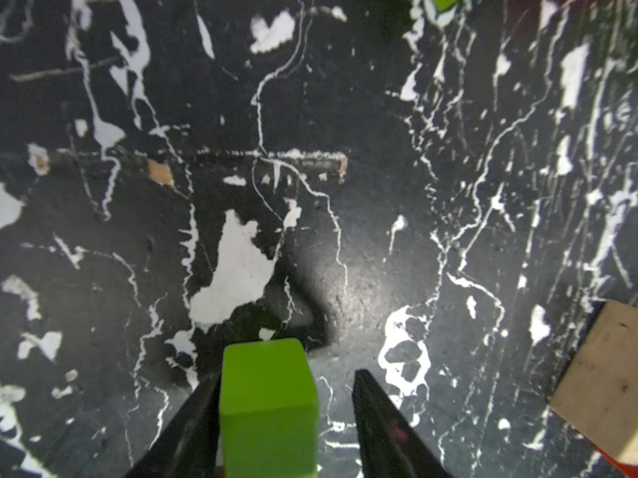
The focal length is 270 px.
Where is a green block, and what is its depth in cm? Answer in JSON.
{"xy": [267, 402], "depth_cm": 7.4}
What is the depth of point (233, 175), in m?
0.09
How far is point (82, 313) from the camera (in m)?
0.09
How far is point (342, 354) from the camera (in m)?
0.11
